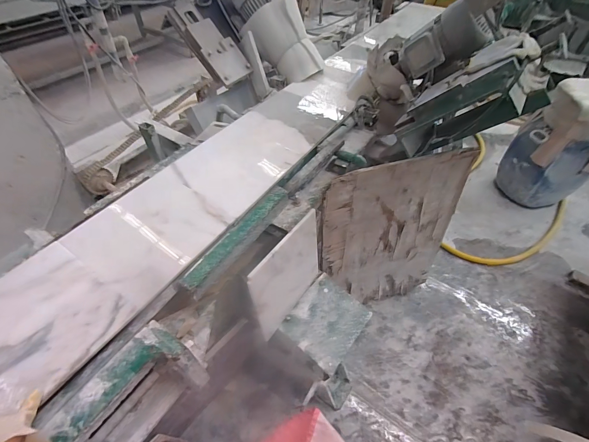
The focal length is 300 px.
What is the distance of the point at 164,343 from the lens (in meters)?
0.592

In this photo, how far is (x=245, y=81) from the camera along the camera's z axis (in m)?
1.336

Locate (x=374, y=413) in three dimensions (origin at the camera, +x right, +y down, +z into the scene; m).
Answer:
(0.308, 0.742, 1.161)

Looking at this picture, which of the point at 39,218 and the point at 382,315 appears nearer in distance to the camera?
the point at 382,315

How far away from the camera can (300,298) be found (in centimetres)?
101.4

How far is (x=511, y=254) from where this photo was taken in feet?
5.261

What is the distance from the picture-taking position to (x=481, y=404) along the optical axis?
1.161 metres

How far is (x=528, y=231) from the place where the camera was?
66.73 inches

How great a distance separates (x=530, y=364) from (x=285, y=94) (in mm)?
1521

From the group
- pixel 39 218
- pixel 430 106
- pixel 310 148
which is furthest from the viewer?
pixel 39 218

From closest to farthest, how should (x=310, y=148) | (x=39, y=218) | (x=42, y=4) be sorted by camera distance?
(x=310, y=148), (x=39, y=218), (x=42, y=4)

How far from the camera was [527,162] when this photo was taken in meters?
1.661

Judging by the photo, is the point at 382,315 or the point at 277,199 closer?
the point at 277,199

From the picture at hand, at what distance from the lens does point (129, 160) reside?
6.568 feet

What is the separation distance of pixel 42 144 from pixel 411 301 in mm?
1899

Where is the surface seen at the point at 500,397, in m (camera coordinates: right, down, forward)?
(0.807, 0.693, 1.177)

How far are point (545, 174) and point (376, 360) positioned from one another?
4.408 feet

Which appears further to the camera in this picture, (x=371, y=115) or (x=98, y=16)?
(x=98, y=16)

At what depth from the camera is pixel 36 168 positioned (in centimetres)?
144.3

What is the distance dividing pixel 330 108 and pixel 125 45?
5.529 ft

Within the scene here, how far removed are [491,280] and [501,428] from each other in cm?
65.5

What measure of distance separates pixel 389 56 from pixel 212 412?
4.845 feet

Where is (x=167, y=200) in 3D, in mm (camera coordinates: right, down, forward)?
(-341, -54, 805)
